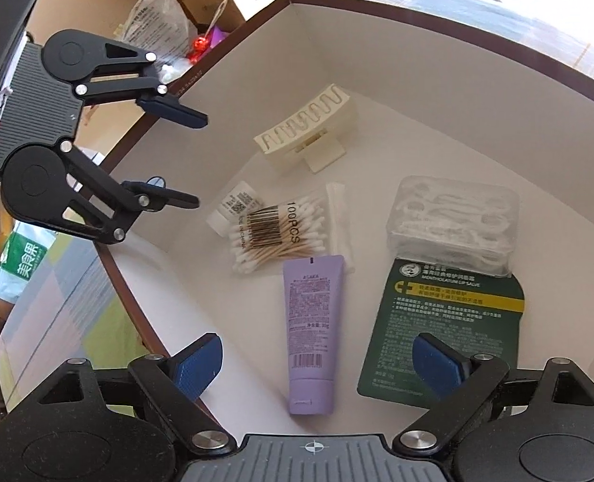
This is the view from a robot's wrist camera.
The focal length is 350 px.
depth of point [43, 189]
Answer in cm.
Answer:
16.0 centimeters
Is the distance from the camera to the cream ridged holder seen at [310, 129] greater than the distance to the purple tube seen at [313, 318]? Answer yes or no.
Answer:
yes
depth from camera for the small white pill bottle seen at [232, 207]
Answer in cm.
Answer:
28.9 centimeters
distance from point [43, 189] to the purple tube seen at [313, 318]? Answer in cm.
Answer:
18.6 centimeters
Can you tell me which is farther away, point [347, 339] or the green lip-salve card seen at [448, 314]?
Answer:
point [347, 339]
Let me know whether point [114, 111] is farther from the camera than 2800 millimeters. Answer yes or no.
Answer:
no
